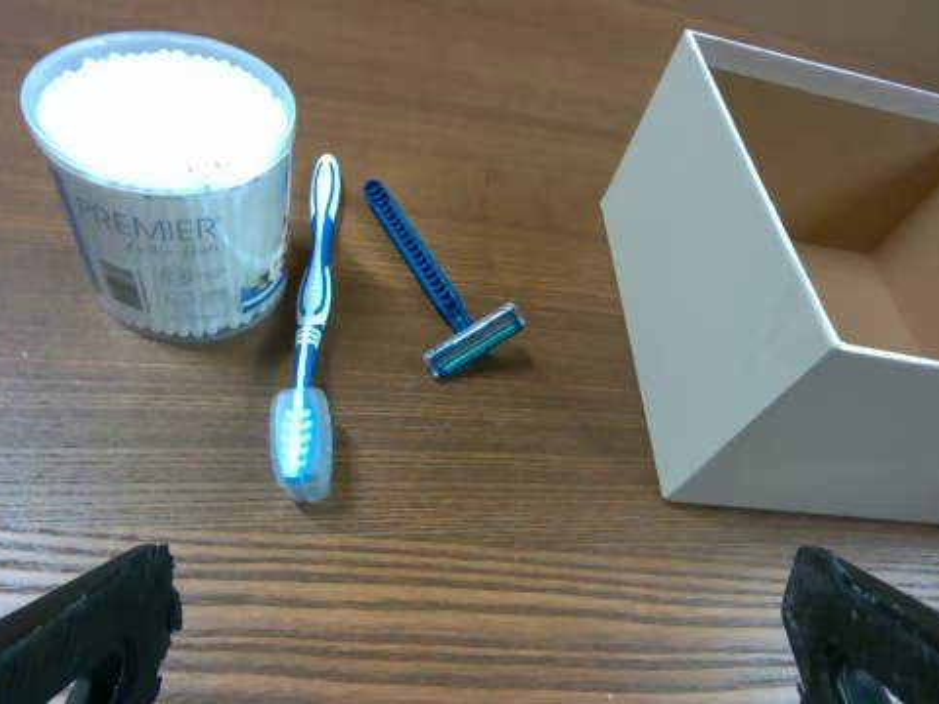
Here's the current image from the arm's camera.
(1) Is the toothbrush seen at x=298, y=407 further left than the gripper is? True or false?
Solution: True.
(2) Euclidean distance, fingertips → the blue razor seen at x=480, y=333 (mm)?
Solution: 172 mm.
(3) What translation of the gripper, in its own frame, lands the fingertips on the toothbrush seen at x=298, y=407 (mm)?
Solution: Left by 62 mm / down by 38 mm / forward by 113 mm.
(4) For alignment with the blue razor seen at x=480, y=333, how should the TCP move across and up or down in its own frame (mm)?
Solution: Left by 2 mm / down by 36 mm.
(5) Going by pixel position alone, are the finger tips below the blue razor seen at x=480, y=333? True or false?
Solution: True.
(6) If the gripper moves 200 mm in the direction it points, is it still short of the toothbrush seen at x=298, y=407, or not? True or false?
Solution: False.
